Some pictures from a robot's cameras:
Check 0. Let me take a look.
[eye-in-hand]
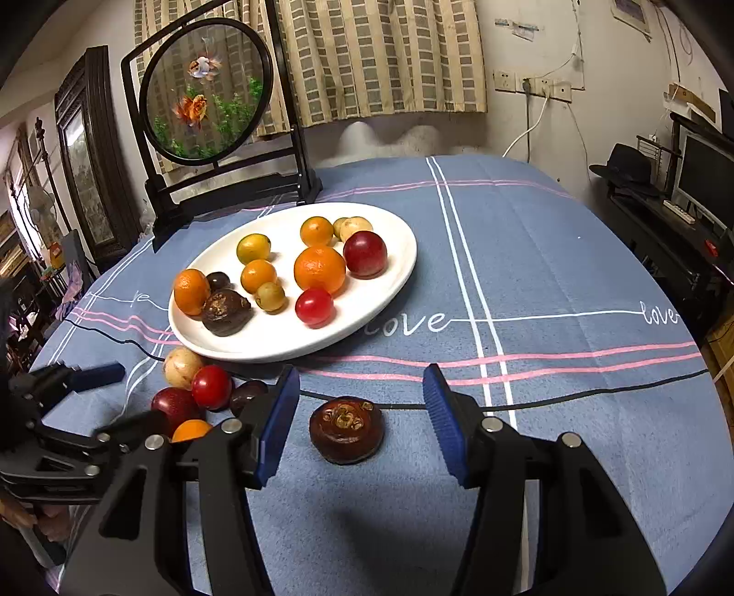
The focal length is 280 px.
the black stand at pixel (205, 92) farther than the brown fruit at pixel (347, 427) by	20 cm
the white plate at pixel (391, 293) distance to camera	20 cm
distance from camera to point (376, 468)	14 cm
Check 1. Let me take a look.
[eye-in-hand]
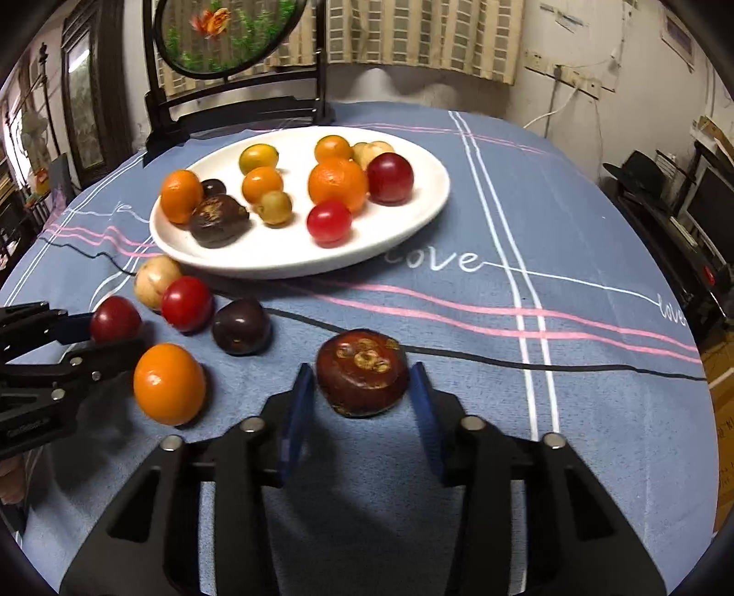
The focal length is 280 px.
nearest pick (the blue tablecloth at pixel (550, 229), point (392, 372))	Point (392, 372)
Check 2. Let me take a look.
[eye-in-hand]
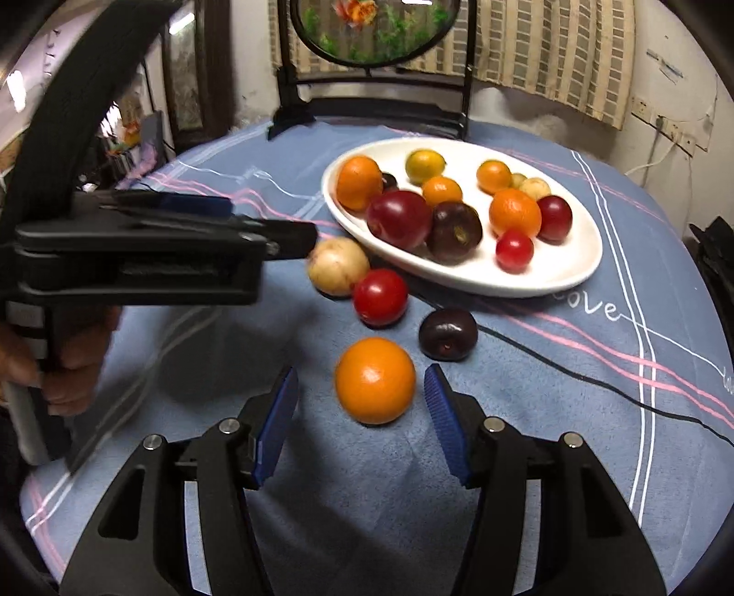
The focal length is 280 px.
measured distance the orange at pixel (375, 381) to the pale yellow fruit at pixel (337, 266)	8 cm
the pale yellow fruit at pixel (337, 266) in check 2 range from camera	17 cm
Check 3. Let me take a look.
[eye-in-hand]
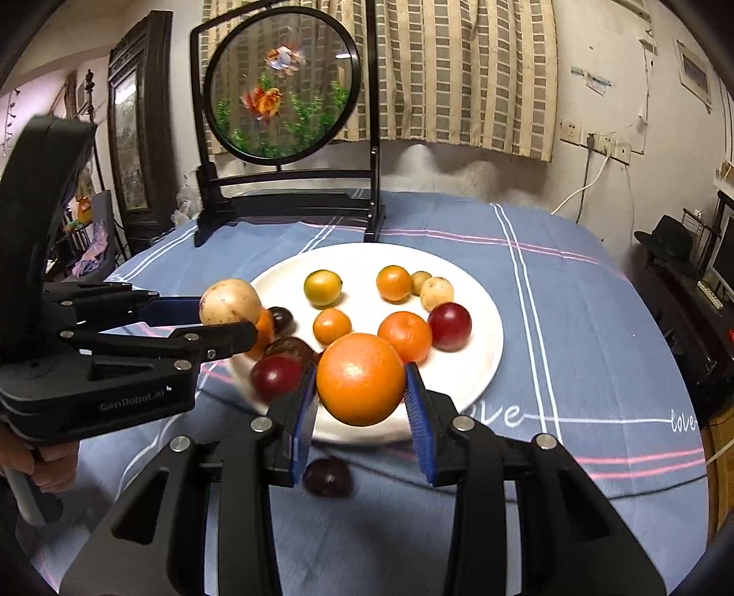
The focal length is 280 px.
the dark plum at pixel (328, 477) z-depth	15 cm
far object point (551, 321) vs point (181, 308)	Point (551, 321)
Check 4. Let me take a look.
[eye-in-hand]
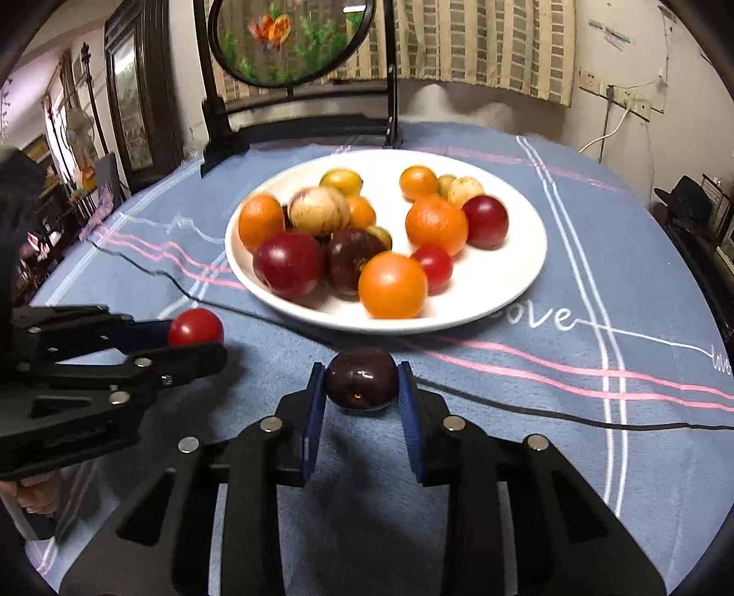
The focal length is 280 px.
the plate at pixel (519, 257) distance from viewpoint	18 cm
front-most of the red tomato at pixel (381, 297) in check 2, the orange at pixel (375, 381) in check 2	The orange
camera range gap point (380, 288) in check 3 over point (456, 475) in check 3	24 cm
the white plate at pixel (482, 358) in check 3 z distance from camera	22 cm
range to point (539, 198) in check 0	33 cm
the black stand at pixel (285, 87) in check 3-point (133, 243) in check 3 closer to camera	The black stand at pixel (285, 87) in check 3
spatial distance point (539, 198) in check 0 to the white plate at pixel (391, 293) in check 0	31 cm
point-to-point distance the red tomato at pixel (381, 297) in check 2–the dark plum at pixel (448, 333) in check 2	4 cm
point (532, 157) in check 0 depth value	86 cm
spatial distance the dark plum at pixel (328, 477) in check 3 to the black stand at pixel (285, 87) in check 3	51 cm
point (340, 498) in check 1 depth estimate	9 cm
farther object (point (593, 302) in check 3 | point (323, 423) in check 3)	Point (593, 302) in check 3
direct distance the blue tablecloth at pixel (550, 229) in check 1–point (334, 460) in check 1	24 cm
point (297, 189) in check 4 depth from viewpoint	28 cm
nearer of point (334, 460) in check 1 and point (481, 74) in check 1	Point (334, 460) in check 1
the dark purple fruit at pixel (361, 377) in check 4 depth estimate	11 cm
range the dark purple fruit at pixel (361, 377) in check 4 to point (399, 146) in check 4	39 cm
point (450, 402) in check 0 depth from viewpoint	9 cm
